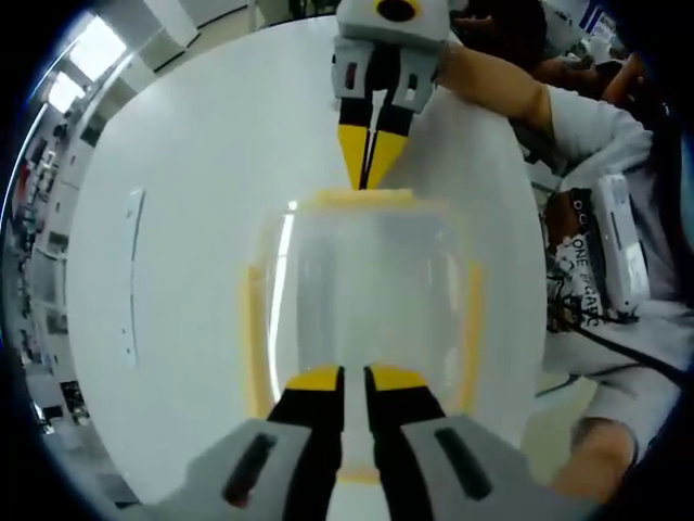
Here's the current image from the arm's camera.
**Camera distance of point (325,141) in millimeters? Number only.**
227

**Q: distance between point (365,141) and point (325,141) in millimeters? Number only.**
106

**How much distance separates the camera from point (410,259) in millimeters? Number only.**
204

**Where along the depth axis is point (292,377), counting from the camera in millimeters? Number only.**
197

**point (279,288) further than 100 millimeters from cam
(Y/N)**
Y

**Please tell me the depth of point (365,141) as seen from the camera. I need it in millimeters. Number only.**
142

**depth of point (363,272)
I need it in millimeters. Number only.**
205

